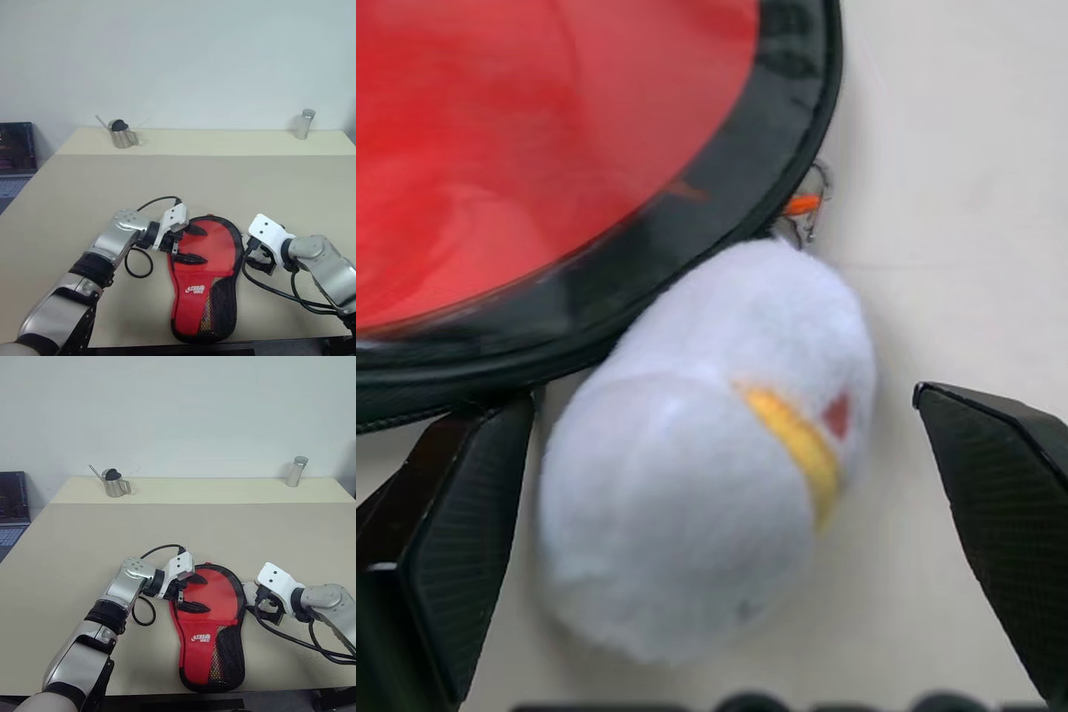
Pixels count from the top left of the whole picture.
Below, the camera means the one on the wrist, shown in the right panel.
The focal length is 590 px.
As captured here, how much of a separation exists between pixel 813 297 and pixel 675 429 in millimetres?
36

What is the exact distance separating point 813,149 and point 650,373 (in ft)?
0.249

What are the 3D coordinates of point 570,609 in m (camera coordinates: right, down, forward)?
(-0.019, 0.034, 0.078)

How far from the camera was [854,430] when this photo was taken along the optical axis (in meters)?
0.096

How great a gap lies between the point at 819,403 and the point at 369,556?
2.40 inches

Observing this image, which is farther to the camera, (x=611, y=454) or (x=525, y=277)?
(x=525, y=277)

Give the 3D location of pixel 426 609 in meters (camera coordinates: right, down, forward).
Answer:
(-0.030, 0.026, 0.058)

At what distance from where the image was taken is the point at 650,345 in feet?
0.266

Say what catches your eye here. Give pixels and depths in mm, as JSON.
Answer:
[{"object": "white plush charm", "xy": [701, 460], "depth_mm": 74}]

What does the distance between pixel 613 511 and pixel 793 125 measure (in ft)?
0.318

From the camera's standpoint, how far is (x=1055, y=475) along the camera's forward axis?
7.1cm

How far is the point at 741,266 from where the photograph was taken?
0.094 m

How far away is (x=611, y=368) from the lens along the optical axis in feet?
0.262

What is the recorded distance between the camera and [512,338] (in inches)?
3.71

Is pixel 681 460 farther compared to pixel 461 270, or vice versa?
pixel 461 270

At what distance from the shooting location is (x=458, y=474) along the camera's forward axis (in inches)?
2.59

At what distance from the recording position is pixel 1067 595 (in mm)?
68
